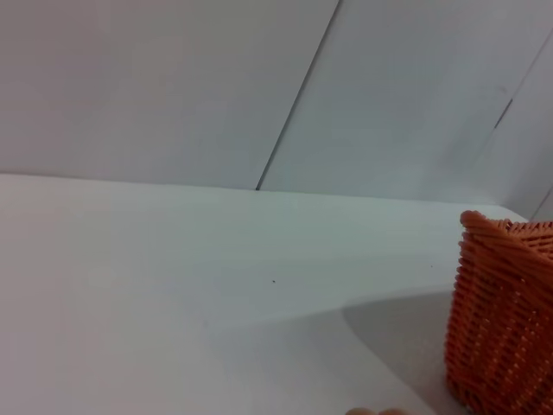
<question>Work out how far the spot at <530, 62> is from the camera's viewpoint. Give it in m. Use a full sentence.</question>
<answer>The spot at <530, 62> is at a depth of 0.664 meters.</answer>
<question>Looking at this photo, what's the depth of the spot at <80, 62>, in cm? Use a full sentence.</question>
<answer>Looking through the camera, the spot at <80, 62> is about 31.1 centimeters away.</answer>
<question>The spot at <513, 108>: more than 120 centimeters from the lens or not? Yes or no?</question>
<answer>No.</answer>
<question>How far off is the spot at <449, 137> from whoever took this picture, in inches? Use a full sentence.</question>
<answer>The distance between the lens and the spot at <449, 137> is 25.5 inches.</answer>
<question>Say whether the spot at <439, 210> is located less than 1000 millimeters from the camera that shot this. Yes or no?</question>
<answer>Yes.</answer>
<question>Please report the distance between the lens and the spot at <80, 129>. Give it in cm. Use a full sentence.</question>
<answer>From the lens, the spot at <80, 129> is about 33.5 centimeters away.</answer>
